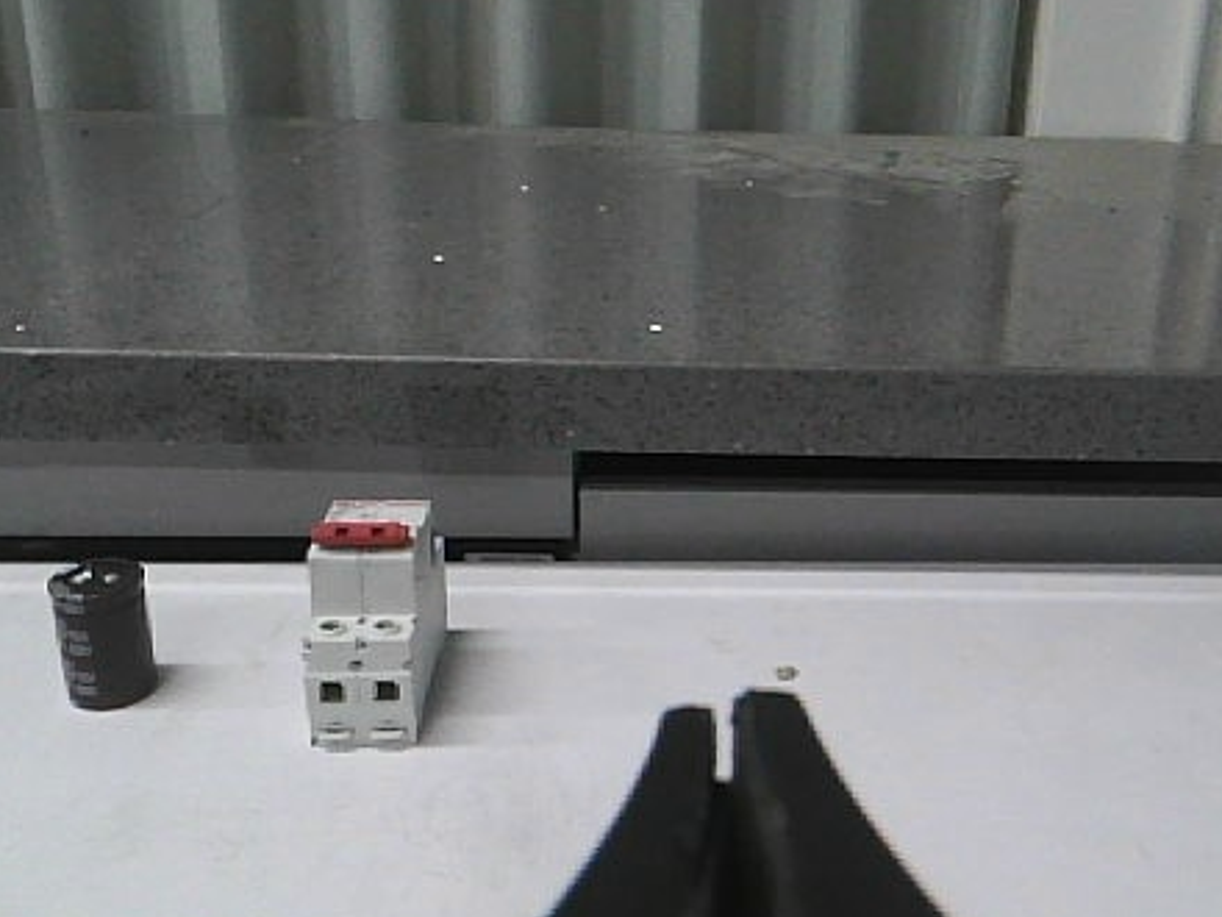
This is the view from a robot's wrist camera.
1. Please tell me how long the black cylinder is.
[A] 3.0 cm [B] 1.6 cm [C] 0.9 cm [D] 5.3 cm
D
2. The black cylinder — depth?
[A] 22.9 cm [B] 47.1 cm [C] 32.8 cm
B
